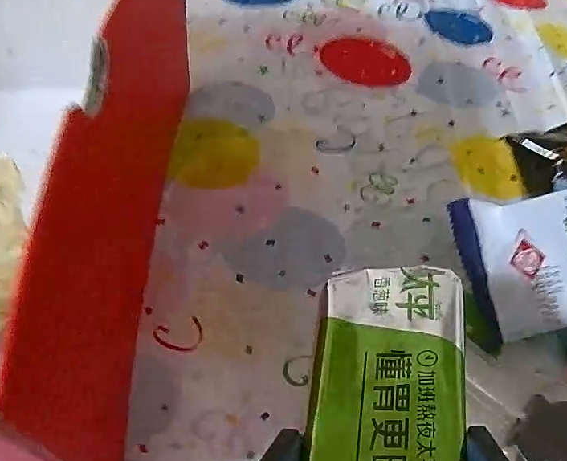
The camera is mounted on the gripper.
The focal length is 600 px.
Give the pixel coordinates of the red box. -> (101, 246)
Point to the green snack packet. -> (390, 423)
Can you tell me whether the spot at (452, 46) or the spot at (43, 30) is closer to the camera? -> The spot at (43, 30)
Distance, the spot at (546, 332) to the spot at (26, 25)? A rough figure will do. Write numbers in words. -> Twenty-seven centimetres
